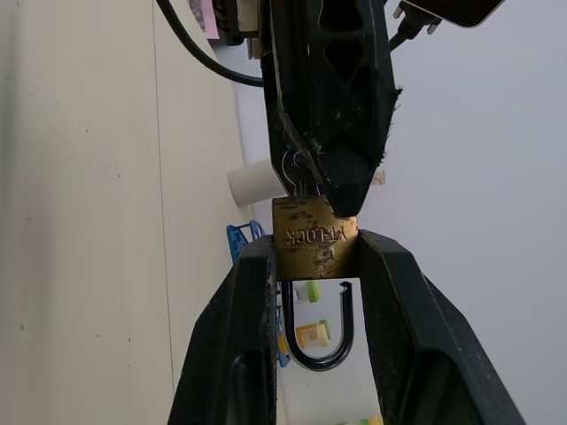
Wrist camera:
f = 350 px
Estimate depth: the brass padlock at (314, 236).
The depth is 9.6 cm.
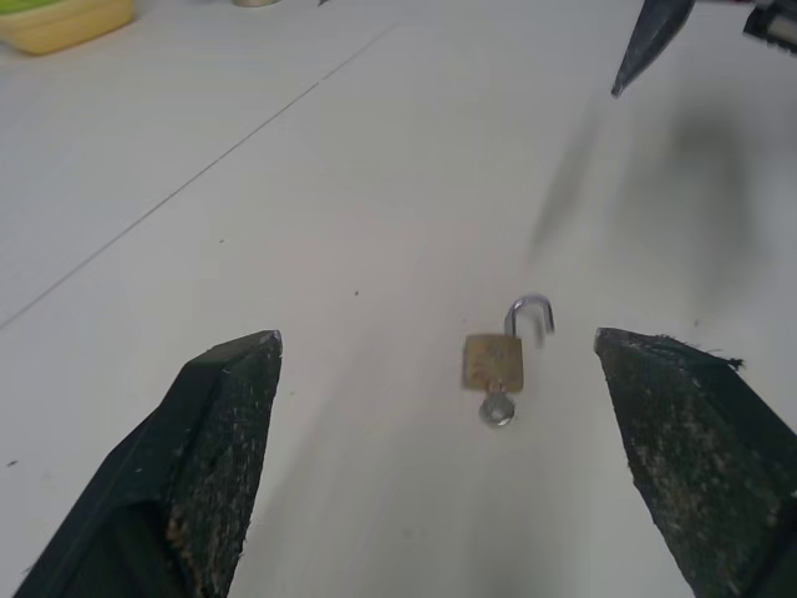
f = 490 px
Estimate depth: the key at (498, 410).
The depth is 19.2 cm.
